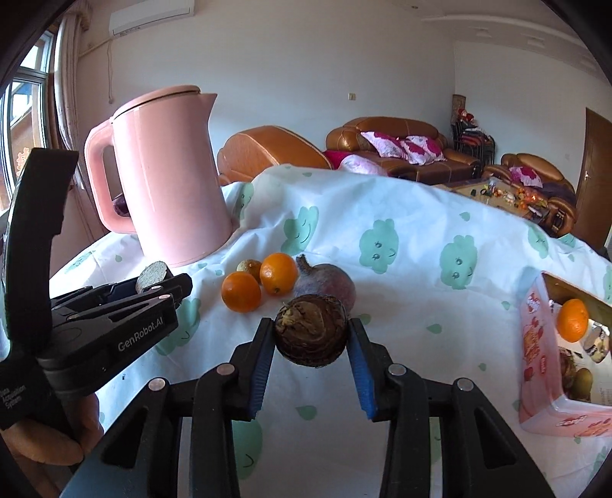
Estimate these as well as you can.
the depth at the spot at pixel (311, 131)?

88.9 in.

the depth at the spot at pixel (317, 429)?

4.7 in.

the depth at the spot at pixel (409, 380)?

2.6 in.

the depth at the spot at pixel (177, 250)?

10.1 in.

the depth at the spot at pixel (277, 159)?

40.6 in.

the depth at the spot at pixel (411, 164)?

79.5 in.

